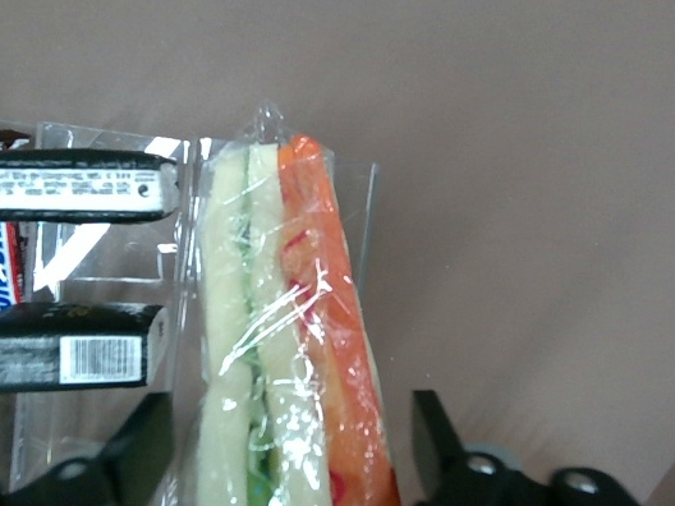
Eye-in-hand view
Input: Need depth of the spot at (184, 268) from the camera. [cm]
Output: Close to 34.7cm.
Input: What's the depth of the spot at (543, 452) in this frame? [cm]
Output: I'd say 42.4cm.
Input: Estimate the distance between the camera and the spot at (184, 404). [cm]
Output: 35.9cm.
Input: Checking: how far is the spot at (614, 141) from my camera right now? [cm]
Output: 39.6cm.
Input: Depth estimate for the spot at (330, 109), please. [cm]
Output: It's roughly 35.2cm from the lens.
